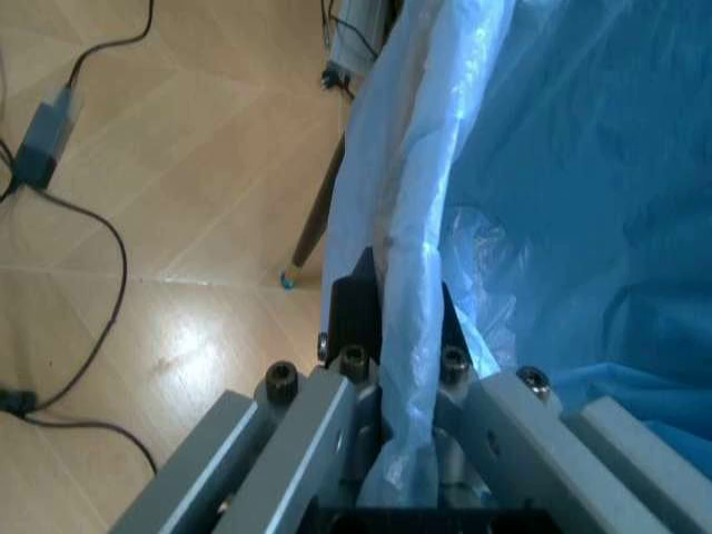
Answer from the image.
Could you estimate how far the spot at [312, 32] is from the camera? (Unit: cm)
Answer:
100.7
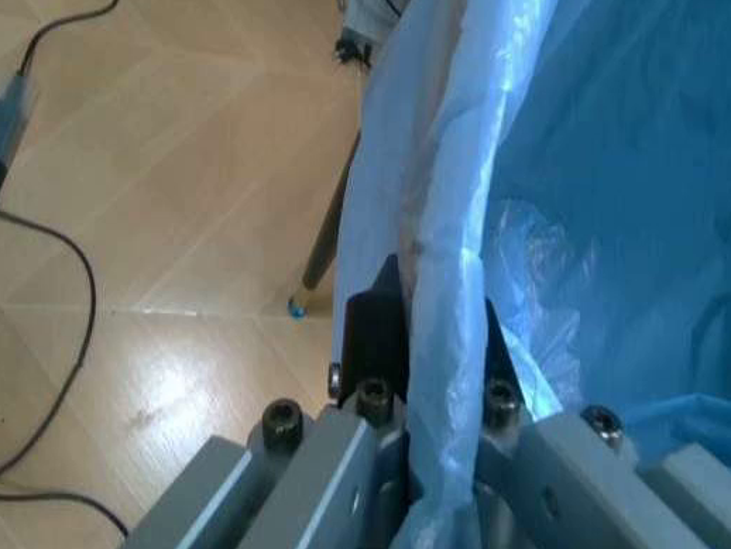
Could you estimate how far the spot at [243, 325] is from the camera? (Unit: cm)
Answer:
82.2
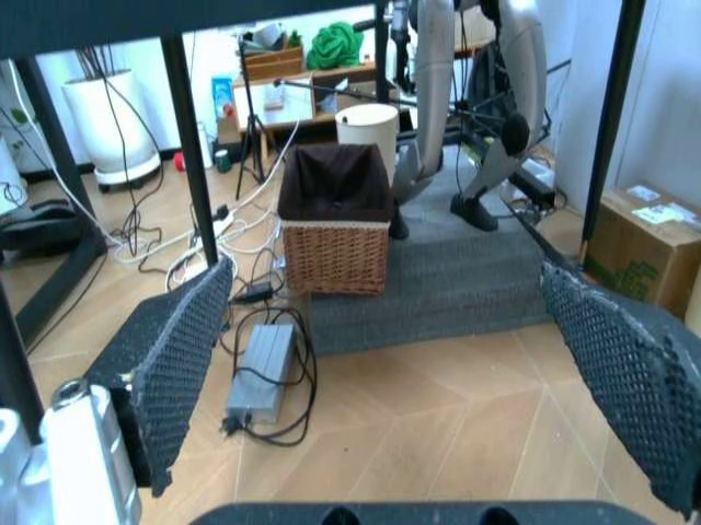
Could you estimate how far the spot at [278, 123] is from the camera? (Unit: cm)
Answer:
224.5
